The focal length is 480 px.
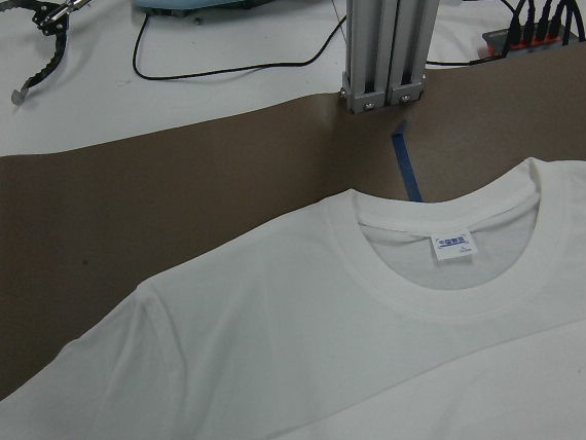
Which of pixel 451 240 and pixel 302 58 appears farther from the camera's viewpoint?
pixel 302 58

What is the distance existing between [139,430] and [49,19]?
541mm

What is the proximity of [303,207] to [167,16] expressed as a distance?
1.360 feet

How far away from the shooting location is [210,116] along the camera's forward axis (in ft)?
1.898

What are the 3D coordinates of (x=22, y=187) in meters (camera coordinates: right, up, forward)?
(-0.242, 0.029, 0.432)

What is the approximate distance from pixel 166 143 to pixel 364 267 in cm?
21.4

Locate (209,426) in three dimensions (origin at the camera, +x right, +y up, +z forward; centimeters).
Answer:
(-5.8, -14.3, 33.1)

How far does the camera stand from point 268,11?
642mm

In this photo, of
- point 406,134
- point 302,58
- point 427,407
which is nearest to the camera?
point 427,407

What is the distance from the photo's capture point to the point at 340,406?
1.076 ft

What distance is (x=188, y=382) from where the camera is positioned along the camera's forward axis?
1.132 ft

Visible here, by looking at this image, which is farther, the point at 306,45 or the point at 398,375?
the point at 306,45

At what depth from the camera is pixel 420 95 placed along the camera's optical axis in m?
0.422

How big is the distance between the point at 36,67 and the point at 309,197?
18.42 inches

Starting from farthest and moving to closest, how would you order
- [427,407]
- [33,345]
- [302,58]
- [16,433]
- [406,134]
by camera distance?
[302,58], [406,134], [33,345], [16,433], [427,407]

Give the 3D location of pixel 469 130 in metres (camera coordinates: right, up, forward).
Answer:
(0.154, 0.079, 0.411)

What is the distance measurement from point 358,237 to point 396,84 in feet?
0.448

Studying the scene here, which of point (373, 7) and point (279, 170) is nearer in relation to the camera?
point (373, 7)

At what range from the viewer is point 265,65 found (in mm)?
604

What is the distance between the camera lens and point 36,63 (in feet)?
2.112

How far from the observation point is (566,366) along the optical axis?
32.3 centimetres

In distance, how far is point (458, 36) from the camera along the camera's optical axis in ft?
1.932

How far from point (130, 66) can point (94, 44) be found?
0.071 m
